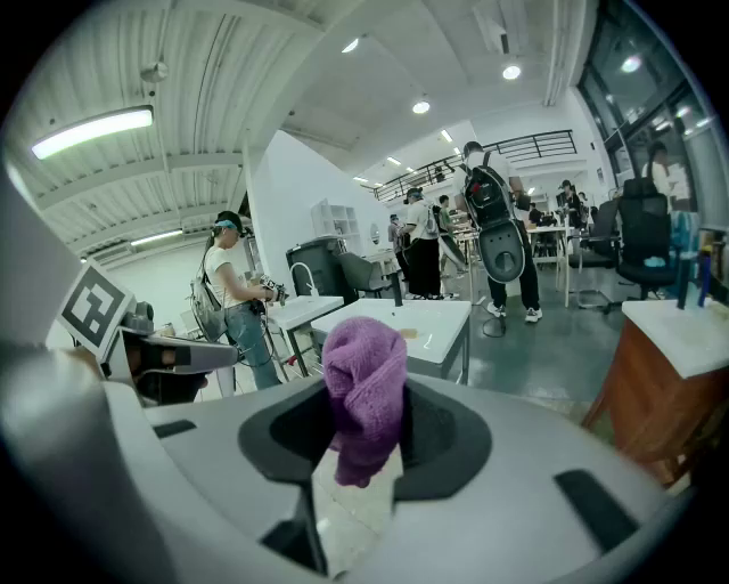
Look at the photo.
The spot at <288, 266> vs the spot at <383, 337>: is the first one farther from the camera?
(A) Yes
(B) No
A
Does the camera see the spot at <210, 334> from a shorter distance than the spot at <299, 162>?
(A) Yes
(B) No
A
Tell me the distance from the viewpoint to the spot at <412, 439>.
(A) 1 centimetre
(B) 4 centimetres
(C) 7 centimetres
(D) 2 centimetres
C
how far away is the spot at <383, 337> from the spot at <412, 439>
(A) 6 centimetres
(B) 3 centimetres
A
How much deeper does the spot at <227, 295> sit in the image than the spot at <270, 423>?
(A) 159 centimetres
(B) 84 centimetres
B
